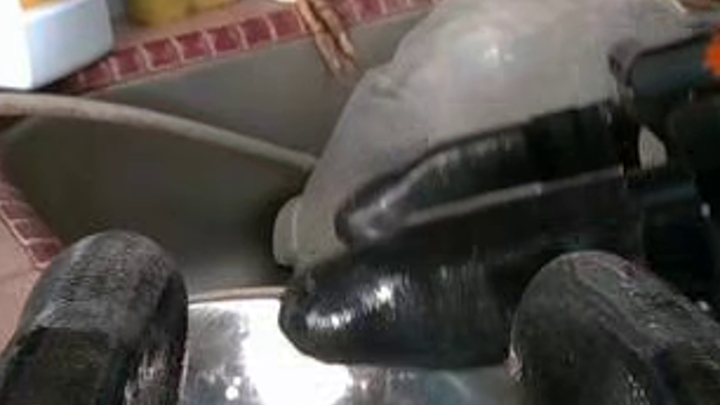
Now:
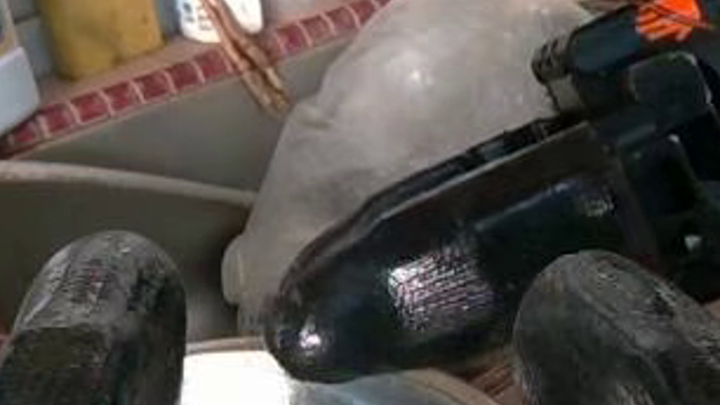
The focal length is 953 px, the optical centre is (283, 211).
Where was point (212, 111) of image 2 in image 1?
[282, 70]
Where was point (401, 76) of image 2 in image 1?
[477, 51]
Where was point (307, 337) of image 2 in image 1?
moved
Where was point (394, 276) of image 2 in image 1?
moved
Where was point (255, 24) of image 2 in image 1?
out of view
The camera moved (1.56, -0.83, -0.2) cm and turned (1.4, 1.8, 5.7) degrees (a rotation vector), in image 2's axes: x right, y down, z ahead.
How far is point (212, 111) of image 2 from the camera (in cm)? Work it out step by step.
Same point in image 1: (282, 70)
Lens distortion: small
With the camera's turn undone = (282, 70) rotated by (-1.4, -1.8, -5.7) degrees = (239, 96)
Shift in x = 239 - 212 = 27 px
Pixels from centre = 239 - 283 = -44 px
Depth = (focal length × move right - pixels from centre × move ahead) / shift = (953 × 1.56 - (-44) × (-0.2)) / 27 = (1486.68 - 8.8) / 27 = 1477.88 / 27 = 54.7 cm
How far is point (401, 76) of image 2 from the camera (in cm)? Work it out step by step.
Same point in image 1: (477, 51)
Lens distortion: small
With the camera's turn undone = (477, 51) rotated by (-1.4, -1.8, -5.7) degrees = (430, 59)
Shift in x = 430 - 401 = 29 px
Pixels from centre = 430 - 283 = 147 px
Depth = (focal length × move right - pixels from centre × move ahead) / shift = (953 × 1.56 - 147 × (-0.2)) / 29 = (1486.68 - (-29.4)) / 29 = 1516.08 / 29 = 52.3 cm
